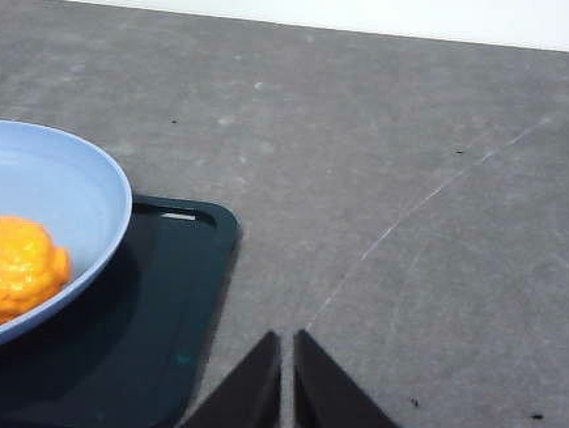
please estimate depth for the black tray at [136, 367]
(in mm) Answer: Looks like 256 mm.
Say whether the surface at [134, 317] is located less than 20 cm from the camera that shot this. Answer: no
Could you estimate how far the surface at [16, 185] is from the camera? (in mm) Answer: It's about 360 mm away.
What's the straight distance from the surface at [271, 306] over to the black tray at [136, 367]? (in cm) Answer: Just about 7.4 cm.
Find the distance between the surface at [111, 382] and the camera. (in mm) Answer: Close to 248 mm.
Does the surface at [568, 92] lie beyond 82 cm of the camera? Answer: no
